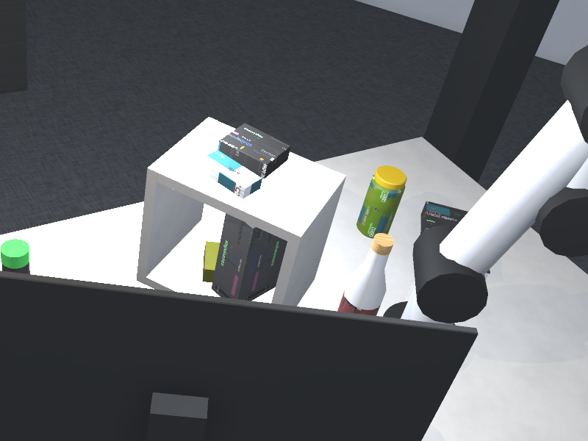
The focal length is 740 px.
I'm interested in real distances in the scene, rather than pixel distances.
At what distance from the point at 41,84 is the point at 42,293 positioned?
2305 mm

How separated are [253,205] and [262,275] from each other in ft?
0.559

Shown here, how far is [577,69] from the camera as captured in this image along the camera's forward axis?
950 mm

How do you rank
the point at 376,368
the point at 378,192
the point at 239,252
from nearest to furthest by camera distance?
the point at 376,368 → the point at 239,252 → the point at 378,192

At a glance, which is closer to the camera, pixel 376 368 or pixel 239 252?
pixel 376 368

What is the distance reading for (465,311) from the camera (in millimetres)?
1119

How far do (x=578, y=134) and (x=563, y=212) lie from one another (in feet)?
0.360

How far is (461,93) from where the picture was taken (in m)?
2.048

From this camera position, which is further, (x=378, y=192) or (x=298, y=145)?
(x=298, y=145)

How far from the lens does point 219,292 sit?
1215mm

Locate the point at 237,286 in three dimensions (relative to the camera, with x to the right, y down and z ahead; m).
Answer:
(-0.090, 0.104, 1.173)

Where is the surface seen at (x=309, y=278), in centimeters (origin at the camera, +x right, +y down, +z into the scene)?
(2.7, 9.9, 126.6)

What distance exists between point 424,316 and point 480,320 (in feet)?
0.695

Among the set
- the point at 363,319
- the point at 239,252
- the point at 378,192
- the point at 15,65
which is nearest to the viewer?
the point at 363,319

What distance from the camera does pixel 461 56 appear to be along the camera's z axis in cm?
202.0

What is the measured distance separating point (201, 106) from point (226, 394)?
223.8 centimetres

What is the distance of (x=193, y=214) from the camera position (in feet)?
4.294

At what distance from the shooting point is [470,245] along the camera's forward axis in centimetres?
107.3

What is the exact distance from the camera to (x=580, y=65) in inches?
37.30

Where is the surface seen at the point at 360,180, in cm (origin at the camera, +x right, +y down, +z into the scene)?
(14.3, -8.6, 159.4)

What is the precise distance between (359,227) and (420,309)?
349 mm

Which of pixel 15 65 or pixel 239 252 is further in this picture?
pixel 15 65

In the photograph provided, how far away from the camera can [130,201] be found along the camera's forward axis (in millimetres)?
2349
